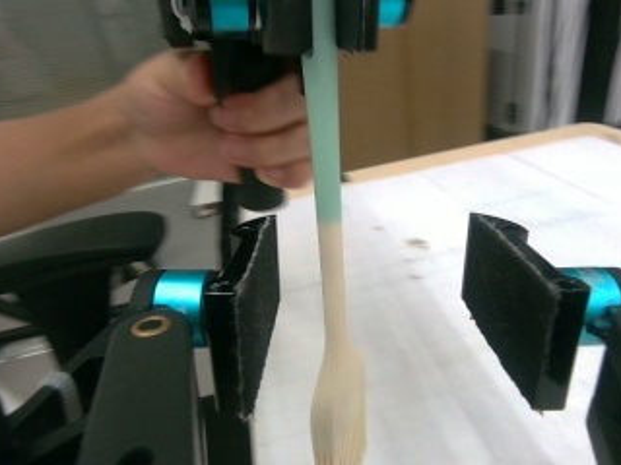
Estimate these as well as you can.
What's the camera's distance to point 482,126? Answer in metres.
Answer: 1.851 metres.
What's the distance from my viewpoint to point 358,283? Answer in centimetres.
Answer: 36.3 centimetres.
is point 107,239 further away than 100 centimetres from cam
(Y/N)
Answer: N.
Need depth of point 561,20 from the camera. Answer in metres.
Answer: 1.181 metres.
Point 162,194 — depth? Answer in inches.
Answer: 101.0 inches.
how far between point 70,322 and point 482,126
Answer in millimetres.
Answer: 1828 millimetres.
